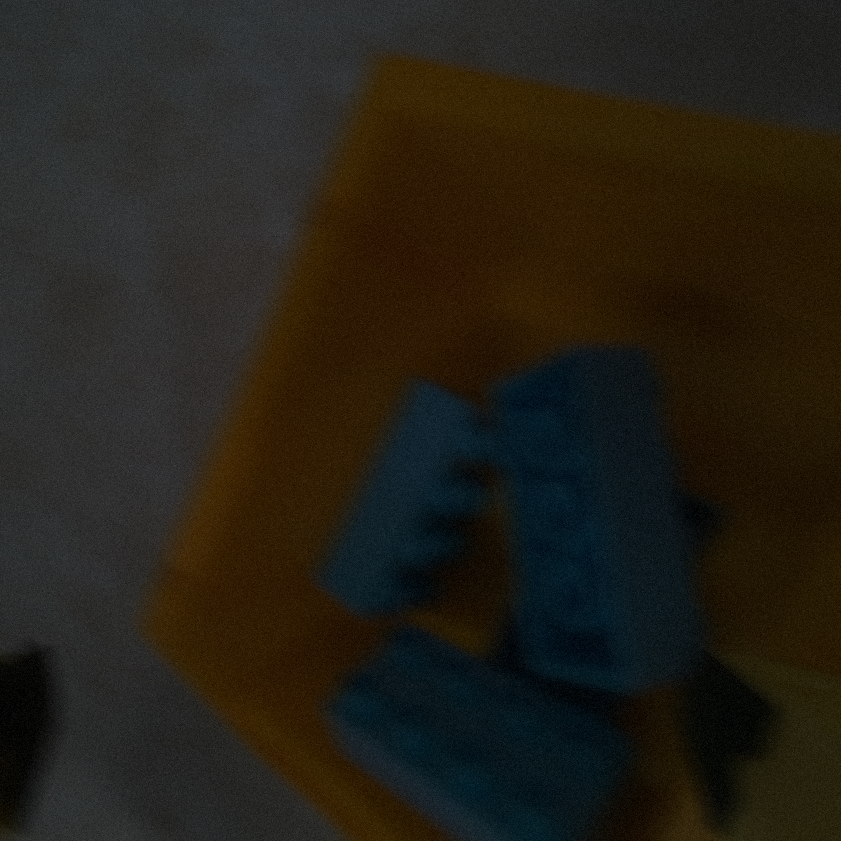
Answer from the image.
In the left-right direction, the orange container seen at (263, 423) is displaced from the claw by 2.1 cm to the left.
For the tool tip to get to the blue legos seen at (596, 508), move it 4.5 cm to the right, 0.0 cm up and 4.4 cm forward.
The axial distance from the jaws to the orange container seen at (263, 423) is 6.9 cm.
